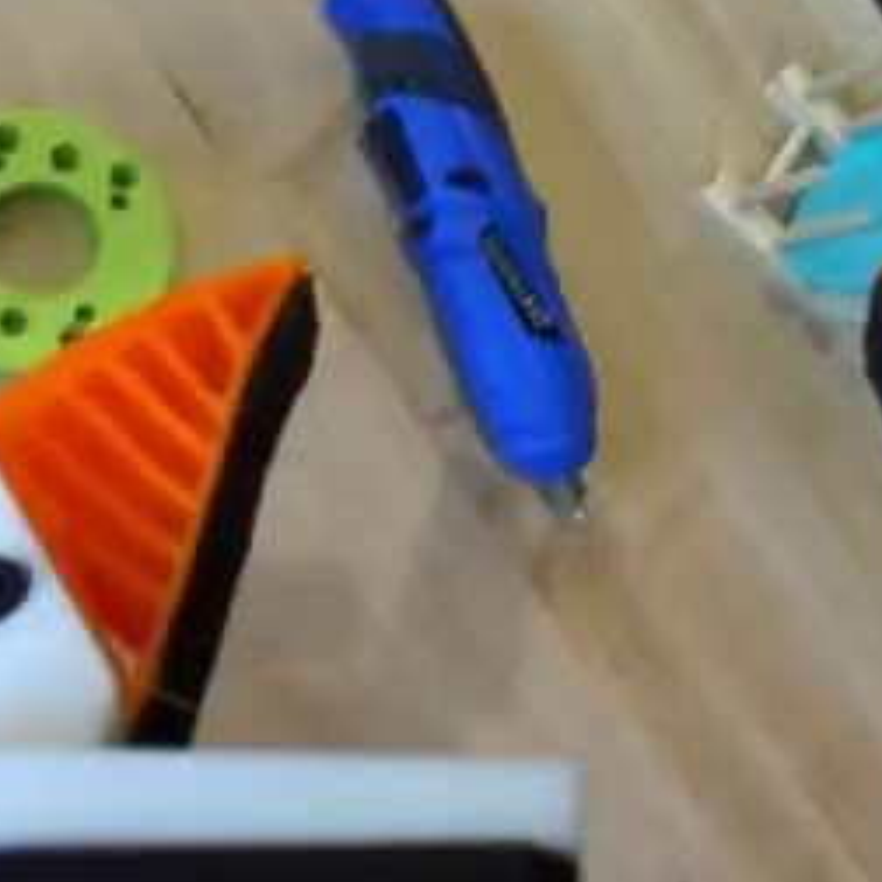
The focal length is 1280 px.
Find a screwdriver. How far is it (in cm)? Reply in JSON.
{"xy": [460, 253], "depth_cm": 47.0}
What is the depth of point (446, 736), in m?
0.480
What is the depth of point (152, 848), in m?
0.103
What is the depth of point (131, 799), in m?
0.106
